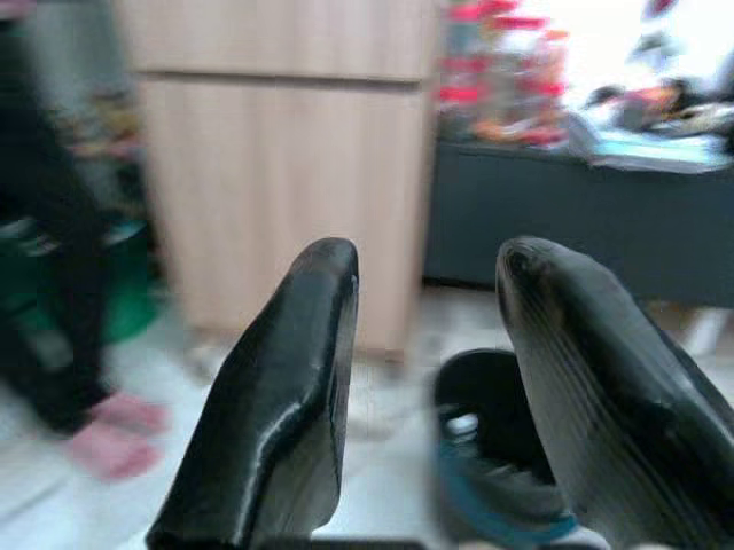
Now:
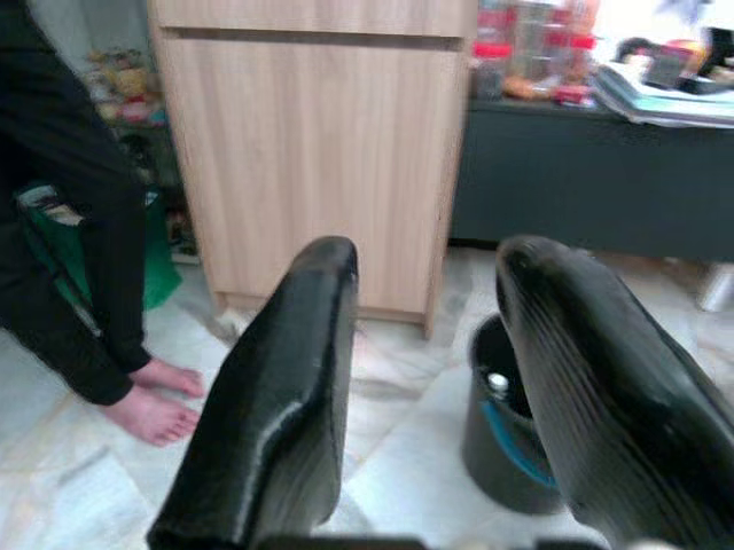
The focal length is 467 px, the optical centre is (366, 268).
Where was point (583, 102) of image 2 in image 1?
[548, 146]
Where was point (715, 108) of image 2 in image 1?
[675, 153]
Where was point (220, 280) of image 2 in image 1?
[195, 314]
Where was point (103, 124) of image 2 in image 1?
[76, 159]
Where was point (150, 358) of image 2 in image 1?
[117, 391]
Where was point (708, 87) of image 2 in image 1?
[669, 134]
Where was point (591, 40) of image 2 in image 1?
[558, 88]
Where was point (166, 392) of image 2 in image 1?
[130, 426]
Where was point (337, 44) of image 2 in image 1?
[305, 87]
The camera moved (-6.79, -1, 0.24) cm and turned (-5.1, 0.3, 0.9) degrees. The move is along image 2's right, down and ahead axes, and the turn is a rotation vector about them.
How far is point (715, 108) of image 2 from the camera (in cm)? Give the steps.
Match in image 1: (675, 153)
Lens distortion: small
Corrected for the turn = (675, 153) rotated by (5.1, -0.3, -0.9) degrees = (678, 103)
Shift in x = 678 - 715 = -37 px
Pixels from centre = 678 - 366 = 312 px
Depth = (focal length * move right - pixels from centre * move ahead) / shift = (467 * (-6.79) - 312 * 0.24) / (-37) = (-3170.93 - 74.88) / (-37) = -3245.81 / (-37) = 87.7 cm
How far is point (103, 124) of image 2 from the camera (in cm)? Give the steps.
Match in image 1: (76, 159)
Lens distortion: small
Corrected for the turn = (76, 159) rotated by (5.1, -0.3, -0.9) degrees = (63, 118)
Shift in x = 63 - 103 = -40 px
Pixels from centre = 63 - 366 = -303 px
Depth = (focal length * move right - pixels from centre * move ahead) / shift = (467 * (-6.79) - (-303) * 0.24) / (-40) = (-3170.93 - (-72.72)) / (-40) = -3098.21 / (-40) = 77.5 cm
